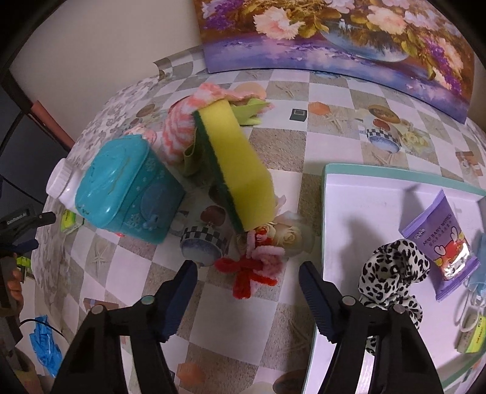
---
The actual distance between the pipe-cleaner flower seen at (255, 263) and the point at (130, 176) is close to 11.4 centimeters.
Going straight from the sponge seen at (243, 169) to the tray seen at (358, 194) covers 11.8 centimeters.
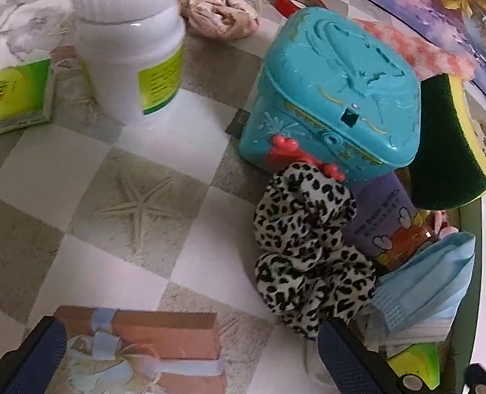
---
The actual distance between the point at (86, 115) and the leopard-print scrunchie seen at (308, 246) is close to 16.1 centimeters.
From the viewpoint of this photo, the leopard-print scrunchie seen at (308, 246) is 14.9 centimeters away.
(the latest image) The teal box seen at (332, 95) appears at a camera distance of 11.3 centimeters.
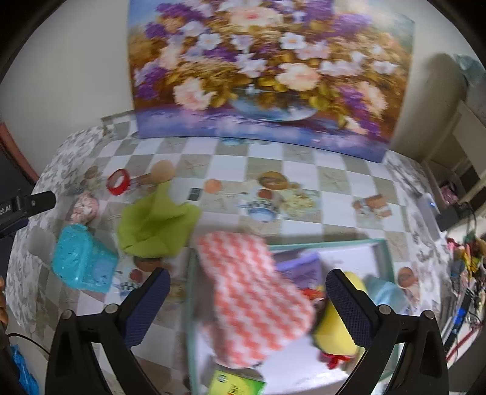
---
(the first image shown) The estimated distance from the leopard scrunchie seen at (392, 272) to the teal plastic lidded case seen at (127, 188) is 19.8 centimeters.
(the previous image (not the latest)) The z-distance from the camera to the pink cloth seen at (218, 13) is 19.3 centimeters.
